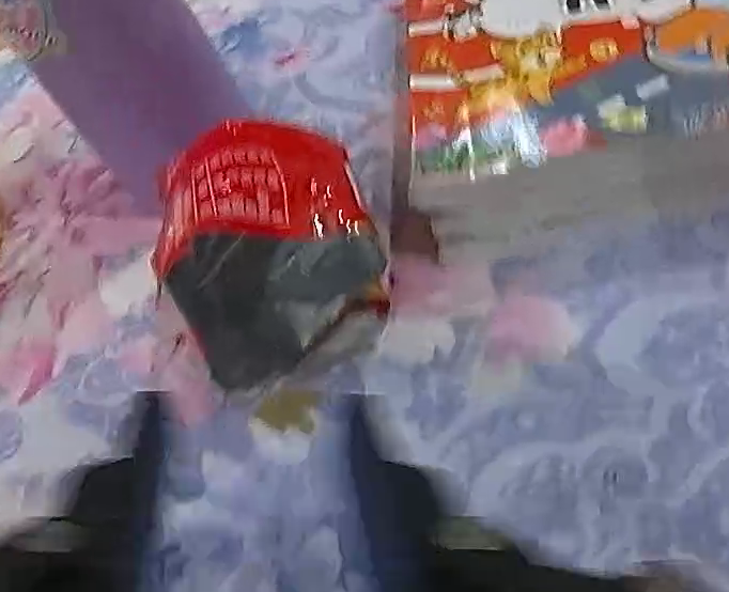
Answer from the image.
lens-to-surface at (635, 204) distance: 16.0 cm.
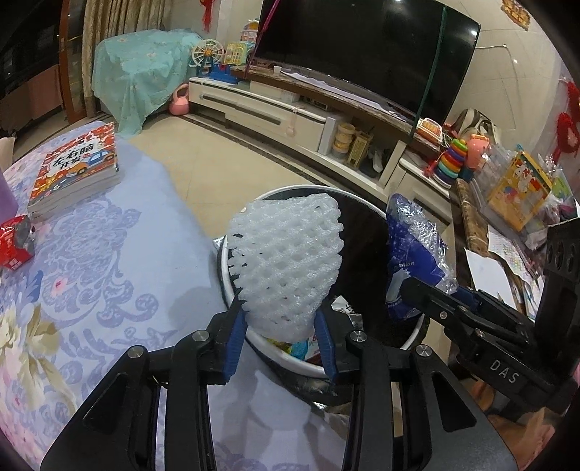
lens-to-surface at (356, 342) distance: 7.1 cm.
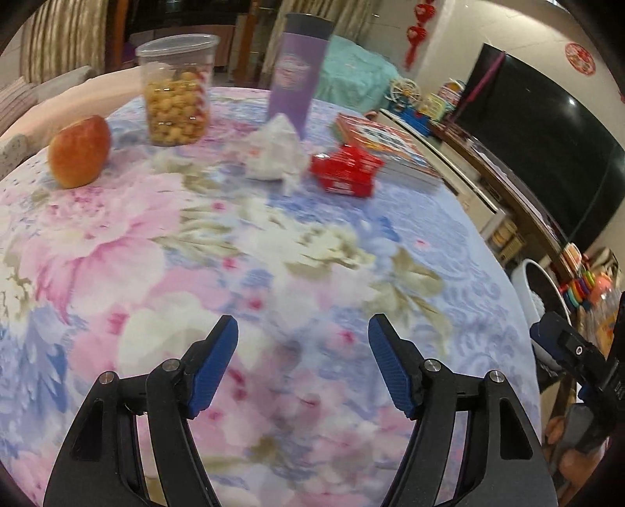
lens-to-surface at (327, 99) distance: 141.3 cm.
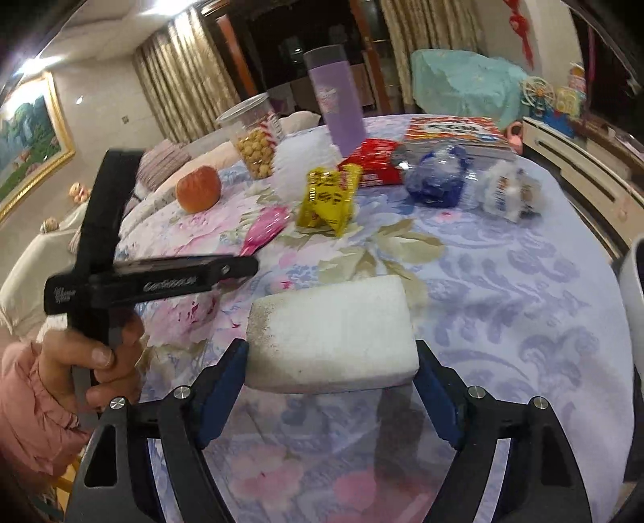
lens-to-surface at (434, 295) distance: 14.8 cm.
